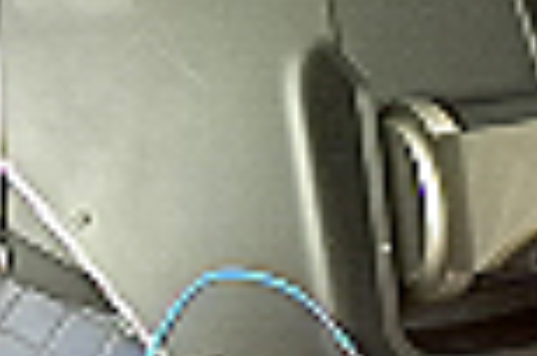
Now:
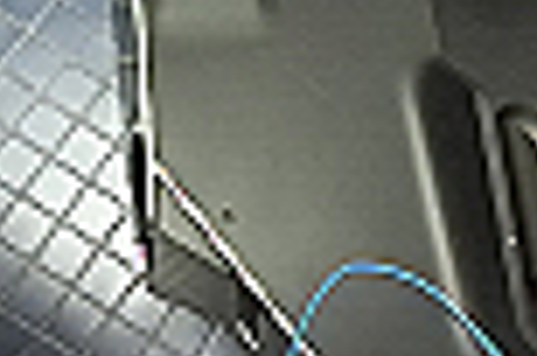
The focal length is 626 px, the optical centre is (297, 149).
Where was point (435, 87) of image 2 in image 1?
[321, 76]
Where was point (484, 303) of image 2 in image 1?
[353, 309]
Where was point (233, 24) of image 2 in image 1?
out of view
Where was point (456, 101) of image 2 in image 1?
[339, 95]
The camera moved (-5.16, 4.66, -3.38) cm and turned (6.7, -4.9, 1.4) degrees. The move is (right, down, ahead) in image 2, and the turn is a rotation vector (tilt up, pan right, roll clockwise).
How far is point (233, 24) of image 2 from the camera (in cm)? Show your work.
Same point in image 1: out of view, so can't triangulate
Estimated depth ~ 47.6 cm
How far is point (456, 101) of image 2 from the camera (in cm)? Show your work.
Same point in image 1: (339, 95)
Lens distortion: small
With the camera's turn undone = (339, 95) rotated by (-6.7, 4.9, -1.4) degrees = (393, 167)
Parallax in y = 167 - 101 = 66 px
Pixels from centre = 167 - 149 = 18 px
Depth = (focal length * move down - pixels from centre * move ahead) / parallax = (626 * 4.66 - 18 * (-3.38)) / 66 = (2917.16 - (-60.84)) / 66 = 2978 / 66 = 45.1 cm
